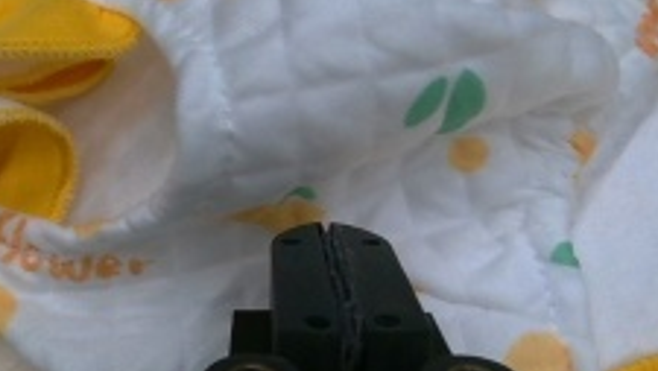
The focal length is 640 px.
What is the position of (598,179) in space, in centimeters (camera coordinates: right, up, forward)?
(4.3, 0.1, 10.6)

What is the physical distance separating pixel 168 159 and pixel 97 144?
0.051 feet

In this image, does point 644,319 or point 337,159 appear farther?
point 644,319

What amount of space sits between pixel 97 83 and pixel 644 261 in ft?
0.336

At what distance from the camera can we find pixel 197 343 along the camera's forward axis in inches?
3.63

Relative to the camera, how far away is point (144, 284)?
9.6 cm

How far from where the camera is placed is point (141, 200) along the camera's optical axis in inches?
3.87

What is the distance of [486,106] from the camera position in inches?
3.76

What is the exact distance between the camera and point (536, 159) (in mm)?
103

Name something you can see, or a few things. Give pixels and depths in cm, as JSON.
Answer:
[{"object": "printed fabric", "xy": [340, 86], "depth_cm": 10.6}]

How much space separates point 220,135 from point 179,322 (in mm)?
29

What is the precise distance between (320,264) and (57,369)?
0.053 metres

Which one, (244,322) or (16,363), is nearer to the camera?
(244,322)

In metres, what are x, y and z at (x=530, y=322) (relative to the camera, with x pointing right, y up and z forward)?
(0.028, -0.020, 0.091)

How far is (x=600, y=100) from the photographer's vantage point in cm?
10.4

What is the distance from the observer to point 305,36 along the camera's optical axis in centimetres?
9.4

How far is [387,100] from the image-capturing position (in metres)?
0.105
